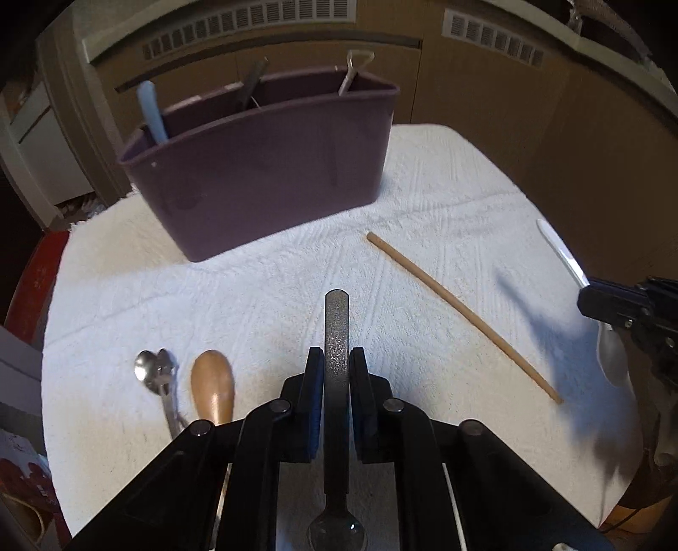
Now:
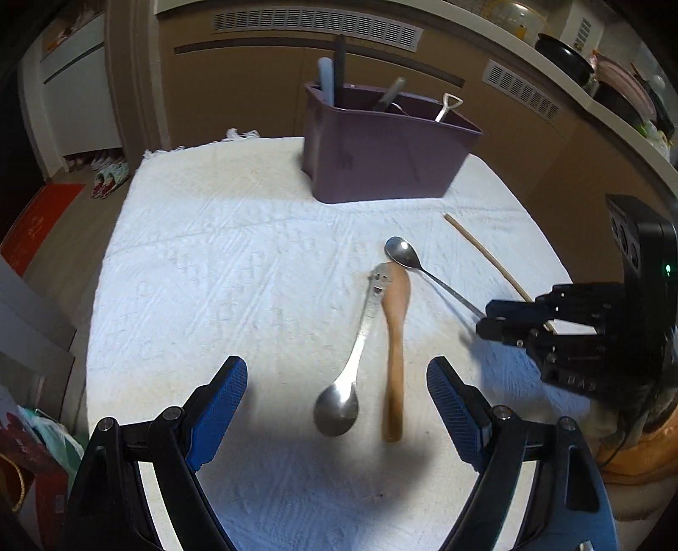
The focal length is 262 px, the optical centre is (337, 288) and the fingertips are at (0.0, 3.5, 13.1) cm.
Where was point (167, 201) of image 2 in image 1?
[74, 287]
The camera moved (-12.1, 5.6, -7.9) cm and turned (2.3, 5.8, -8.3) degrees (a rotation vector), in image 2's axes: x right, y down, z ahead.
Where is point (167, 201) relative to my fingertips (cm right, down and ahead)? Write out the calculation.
Match in image 1: (74, 287)
Lens distortion: too large to triangulate
Estimated depth ≈ 22.6 cm
Right of the camera ≈ -18.3 cm
Down from the camera ≈ -9.3 cm
Offset = (right, down, depth) - fingertips = (-18.3, -9.3, 22.6) - (0.0, 3.5, 13.1) = (-18.3, -12.8, 9.5) cm
Would closing now pinch that exact spot? no
